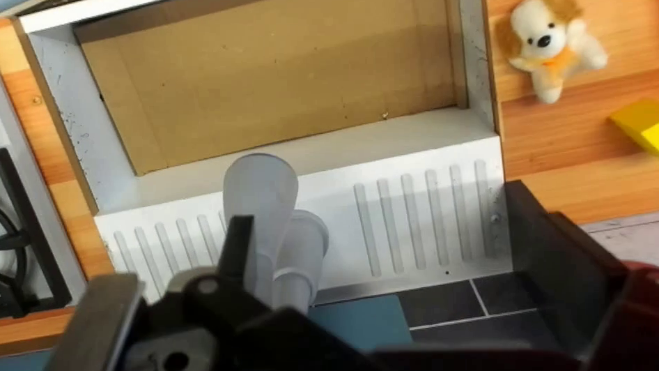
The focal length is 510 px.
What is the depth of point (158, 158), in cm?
50.1
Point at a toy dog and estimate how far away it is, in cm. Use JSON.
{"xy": [549, 47], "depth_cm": 31.0}
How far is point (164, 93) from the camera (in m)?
0.470
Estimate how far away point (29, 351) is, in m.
0.461
